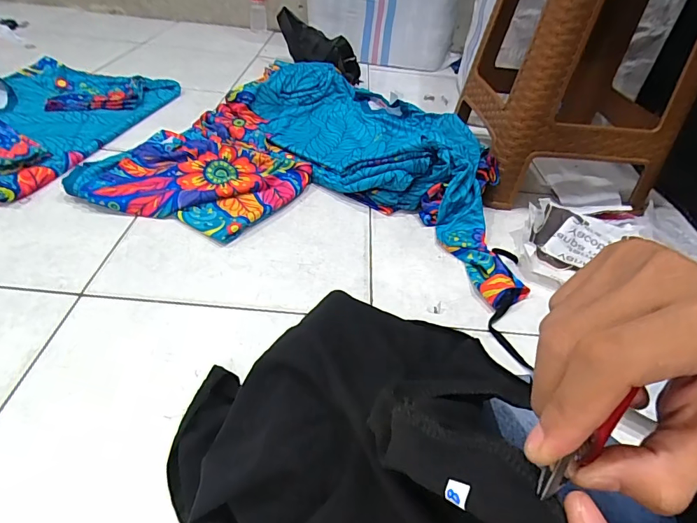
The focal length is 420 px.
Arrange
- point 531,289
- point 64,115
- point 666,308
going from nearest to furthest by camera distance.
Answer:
point 666,308 < point 531,289 < point 64,115

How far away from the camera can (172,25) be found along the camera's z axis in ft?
5.208

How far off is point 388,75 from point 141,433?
1.342 metres

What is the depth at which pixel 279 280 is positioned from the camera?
629mm

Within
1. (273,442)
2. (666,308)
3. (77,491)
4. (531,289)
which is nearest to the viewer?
(666,308)

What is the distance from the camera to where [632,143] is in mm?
768

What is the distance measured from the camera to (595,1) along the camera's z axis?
0.645 metres

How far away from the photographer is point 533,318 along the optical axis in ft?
2.030

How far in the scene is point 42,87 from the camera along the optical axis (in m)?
1.015

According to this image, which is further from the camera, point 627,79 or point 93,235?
point 627,79

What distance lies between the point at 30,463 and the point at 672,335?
1.771 feet

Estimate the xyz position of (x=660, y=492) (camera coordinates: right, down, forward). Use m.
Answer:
(0.111, 0.082, 0.150)

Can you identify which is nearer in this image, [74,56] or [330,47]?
[330,47]

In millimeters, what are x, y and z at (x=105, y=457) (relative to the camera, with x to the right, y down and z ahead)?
(-246, 198, 424)

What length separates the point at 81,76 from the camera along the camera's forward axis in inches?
42.07

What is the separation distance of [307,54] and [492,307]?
1.010m

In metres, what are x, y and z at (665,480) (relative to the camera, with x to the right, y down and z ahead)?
(0.114, 0.079, 0.151)

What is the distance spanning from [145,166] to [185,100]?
1.227 feet

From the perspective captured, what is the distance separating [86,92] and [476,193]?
94.1cm

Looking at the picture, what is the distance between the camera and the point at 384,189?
29.88 inches

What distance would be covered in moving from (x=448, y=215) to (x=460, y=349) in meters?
0.445

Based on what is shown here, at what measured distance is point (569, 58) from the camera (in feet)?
2.253

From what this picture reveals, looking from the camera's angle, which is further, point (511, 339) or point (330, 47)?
point (330, 47)
